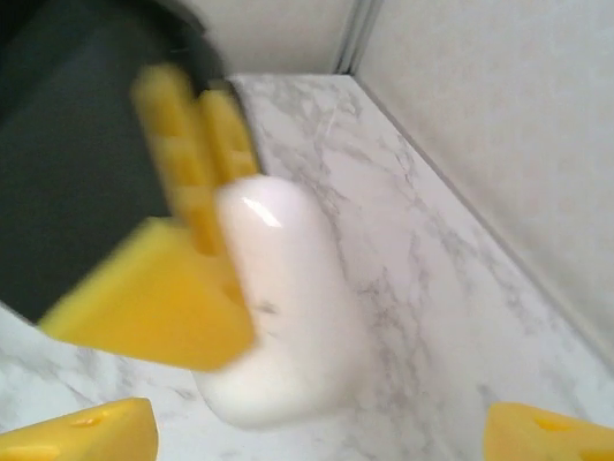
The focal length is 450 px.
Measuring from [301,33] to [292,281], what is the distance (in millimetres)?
764

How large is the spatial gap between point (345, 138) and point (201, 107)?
0.556 metres

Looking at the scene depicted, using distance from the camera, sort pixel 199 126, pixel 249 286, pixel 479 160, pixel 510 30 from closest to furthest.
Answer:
pixel 249 286 < pixel 199 126 < pixel 510 30 < pixel 479 160

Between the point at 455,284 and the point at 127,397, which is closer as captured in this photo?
the point at 127,397

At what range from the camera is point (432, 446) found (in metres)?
0.375

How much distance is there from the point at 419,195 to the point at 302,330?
54.3 centimetres

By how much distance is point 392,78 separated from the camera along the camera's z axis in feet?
2.530

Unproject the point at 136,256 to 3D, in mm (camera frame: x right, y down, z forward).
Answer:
(-30, 5, 79)

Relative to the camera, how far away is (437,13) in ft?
2.163

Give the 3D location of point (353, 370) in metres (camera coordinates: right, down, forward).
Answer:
(0.011, 0.034, 0.107)

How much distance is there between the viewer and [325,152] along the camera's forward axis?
0.627 meters

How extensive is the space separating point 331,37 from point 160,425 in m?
0.704

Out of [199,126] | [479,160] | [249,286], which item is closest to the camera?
[249,286]

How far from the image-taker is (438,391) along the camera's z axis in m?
0.412

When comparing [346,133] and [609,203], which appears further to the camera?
[346,133]

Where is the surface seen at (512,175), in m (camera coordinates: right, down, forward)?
(0.274, -0.073, 0.594)

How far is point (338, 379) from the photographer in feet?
0.342

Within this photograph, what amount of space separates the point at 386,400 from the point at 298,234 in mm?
333

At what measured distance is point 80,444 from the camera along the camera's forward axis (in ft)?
0.230

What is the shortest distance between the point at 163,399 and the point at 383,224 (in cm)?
32.3

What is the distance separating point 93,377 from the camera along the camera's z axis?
34.4 centimetres

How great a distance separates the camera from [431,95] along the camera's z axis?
2.292 ft

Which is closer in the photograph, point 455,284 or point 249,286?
point 249,286
